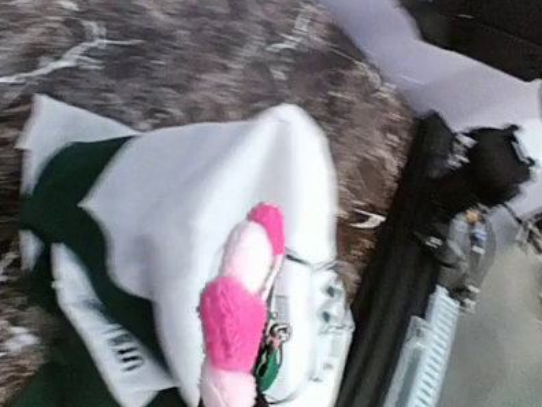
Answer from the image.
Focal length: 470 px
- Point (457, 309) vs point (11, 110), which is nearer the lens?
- Point (11, 110).
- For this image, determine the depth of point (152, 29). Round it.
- Roughly 42 centimetres.
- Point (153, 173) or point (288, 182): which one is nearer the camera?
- Point (288, 182).
